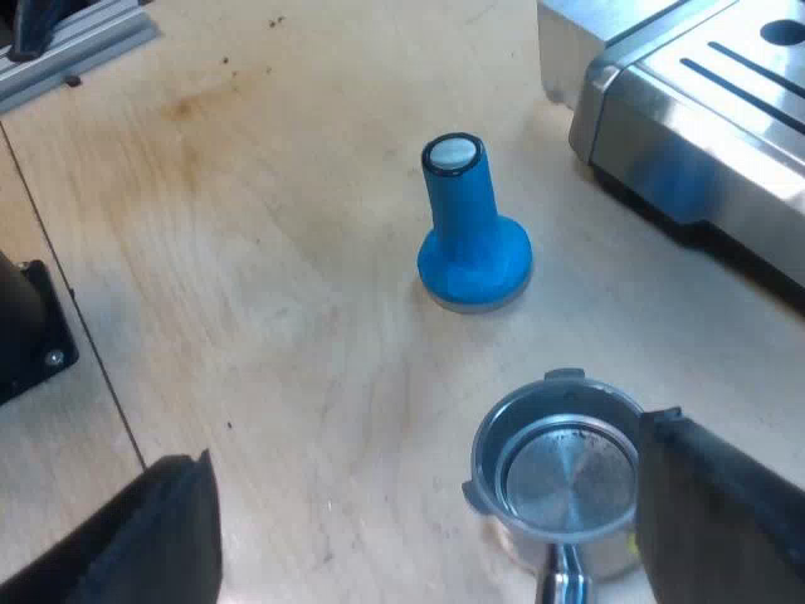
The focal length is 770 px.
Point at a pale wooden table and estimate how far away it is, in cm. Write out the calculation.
Location: (277, 290)
Edge pixels: (142, 453), (587, 176)
Span in pixels = sqrt((587 - 142)**2 + (453 - 176)**2) = 524 px
Actual span ~ 23.7 cm
Depth = focal length * actual span / span in pixels = 770 * 23.7 / 524 = 34.8 cm
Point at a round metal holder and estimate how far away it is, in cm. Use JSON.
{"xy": [557, 472], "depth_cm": 26.0}
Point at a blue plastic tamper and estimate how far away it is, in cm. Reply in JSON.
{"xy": [472, 233], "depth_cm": 31.4}
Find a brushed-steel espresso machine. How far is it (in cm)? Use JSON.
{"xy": [667, 95], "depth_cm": 30.8}
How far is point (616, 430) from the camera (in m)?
0.260
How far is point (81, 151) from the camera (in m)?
0.462
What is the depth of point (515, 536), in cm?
27.0
